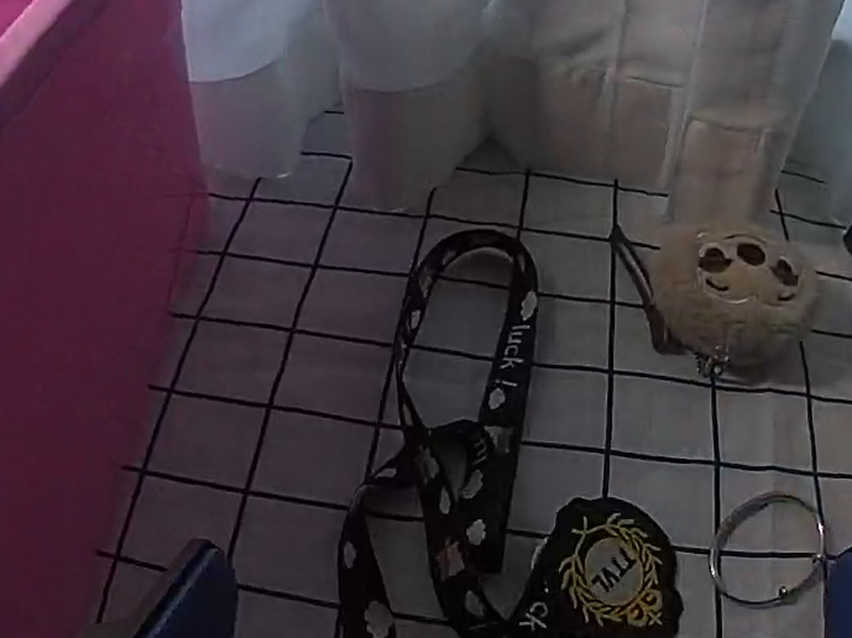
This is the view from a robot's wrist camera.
Operator: Going to the beige plush charm after the black printed fabric lanyard, would the gripper head right or left?
Robot: right
Operator: In a selfie-style mirrored version of this photo, is the beige plush charm on the right side?
Robot: no
Operator: Scanning the photo from top to bottom, do you reach the black printed fabric lanyard before the beige plush charm?
Robot: no
Operator: Would the right arm have the shorter reach to the black printed fabric lanyard, if arms stood at the photo's left and right edges?
Robot: yes
